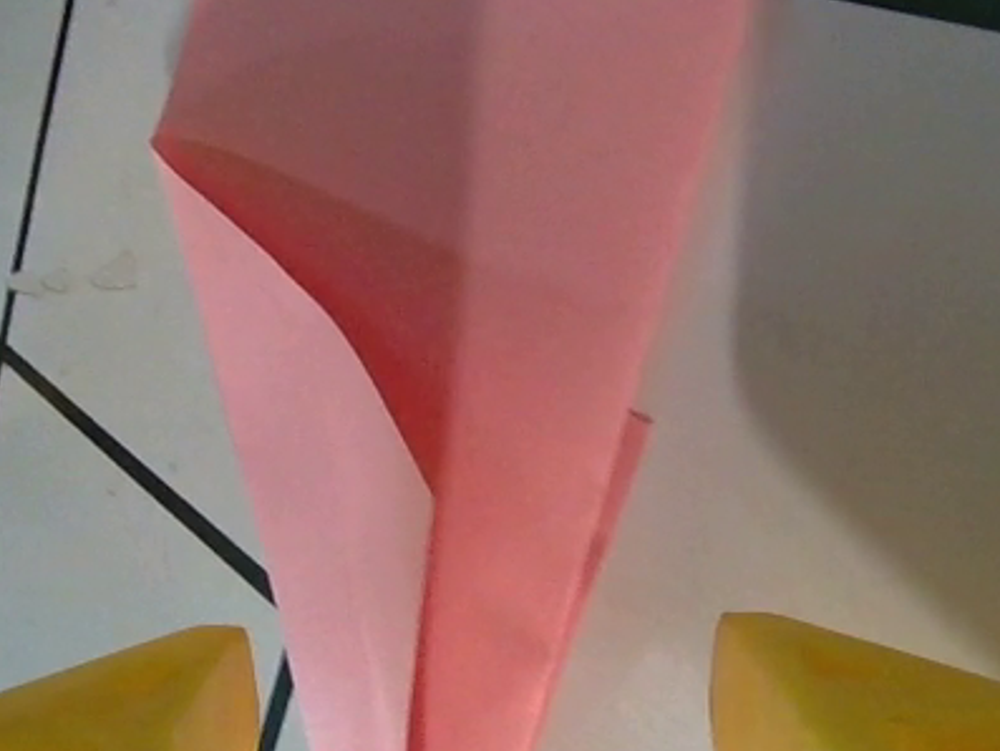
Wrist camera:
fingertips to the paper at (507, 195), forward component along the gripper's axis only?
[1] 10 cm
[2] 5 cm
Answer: [2]
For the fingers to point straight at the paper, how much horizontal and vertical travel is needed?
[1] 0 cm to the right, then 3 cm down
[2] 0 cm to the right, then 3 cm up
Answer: [2]
